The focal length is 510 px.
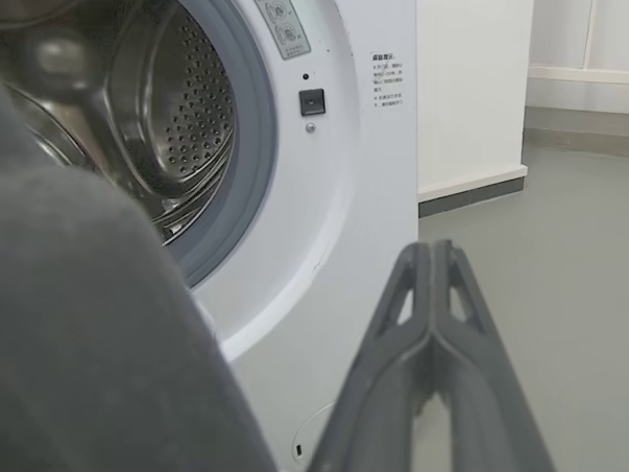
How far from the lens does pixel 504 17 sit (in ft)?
3.625

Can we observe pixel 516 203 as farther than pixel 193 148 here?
Yes

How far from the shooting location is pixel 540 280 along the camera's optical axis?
0.977m

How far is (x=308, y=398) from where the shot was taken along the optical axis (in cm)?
57.8

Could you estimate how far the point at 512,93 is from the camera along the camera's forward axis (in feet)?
3.939

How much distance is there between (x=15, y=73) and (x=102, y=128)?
4.61 inches

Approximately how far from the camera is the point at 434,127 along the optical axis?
1133 millimetres

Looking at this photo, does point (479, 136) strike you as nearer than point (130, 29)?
No

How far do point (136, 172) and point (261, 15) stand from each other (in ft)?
1.587

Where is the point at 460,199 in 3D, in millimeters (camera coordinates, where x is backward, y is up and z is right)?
(-1267, 94, 369)

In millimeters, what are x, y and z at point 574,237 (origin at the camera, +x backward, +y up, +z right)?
(-1096, -4, 599)

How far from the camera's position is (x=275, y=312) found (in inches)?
20.47

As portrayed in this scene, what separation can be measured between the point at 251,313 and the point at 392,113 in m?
0.234

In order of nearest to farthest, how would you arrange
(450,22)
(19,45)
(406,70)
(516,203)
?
(406,70)
(19,45)
(450,22)
(516,203)

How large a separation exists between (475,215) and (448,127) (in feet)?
0.771

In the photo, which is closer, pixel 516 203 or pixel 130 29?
pixel 130 29

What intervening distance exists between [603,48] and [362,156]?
5.458ft

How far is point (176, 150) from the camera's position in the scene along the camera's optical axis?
2.774 ft

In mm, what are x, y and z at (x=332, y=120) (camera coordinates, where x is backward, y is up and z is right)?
(-464, 104, 16)

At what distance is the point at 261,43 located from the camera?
1.385 feet

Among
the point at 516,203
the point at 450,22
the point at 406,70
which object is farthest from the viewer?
the point at 516,203

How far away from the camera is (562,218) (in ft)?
3.878

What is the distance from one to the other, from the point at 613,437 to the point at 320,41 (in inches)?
25.09
